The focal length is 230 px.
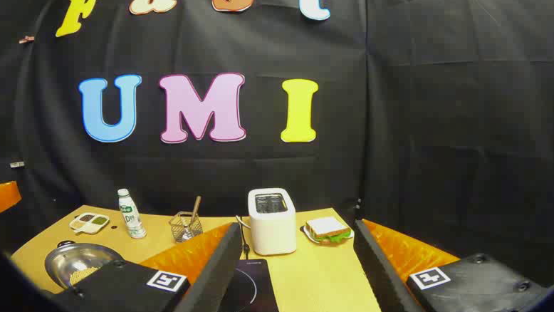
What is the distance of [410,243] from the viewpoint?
0.338ft

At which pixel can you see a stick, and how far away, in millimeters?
(196, 206), 750 millimeters

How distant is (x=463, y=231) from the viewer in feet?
2.11

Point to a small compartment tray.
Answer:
[88,223]

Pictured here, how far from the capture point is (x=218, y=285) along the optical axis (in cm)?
9.8

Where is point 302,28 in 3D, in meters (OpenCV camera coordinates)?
(0.121, -0.721, 0.976)

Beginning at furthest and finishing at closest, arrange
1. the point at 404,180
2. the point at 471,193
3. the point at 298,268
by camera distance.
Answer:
the point at 404,180 → the point at 471,193 → the point at 298,268

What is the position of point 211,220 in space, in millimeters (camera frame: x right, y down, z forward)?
(-267, 301, 866)

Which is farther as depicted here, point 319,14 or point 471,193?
point 319,14

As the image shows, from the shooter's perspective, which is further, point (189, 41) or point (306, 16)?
point (306, 16)

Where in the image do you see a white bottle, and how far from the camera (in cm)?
(128, 214), 64.4 cm

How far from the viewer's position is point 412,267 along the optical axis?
0.265 feet

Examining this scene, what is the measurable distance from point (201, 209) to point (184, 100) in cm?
57.5

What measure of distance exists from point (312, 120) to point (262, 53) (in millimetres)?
435

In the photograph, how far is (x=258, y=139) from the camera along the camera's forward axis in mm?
1027

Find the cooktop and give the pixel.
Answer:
(251, 305)

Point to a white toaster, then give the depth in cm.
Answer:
(273, 221), 58.3 cm

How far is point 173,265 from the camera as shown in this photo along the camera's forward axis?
0.308 feet

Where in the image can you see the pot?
(79, 264)

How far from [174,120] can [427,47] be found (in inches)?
47.56

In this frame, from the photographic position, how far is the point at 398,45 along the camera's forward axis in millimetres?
902

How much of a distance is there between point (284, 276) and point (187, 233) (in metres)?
0.35

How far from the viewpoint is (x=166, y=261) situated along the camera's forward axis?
0.315ft
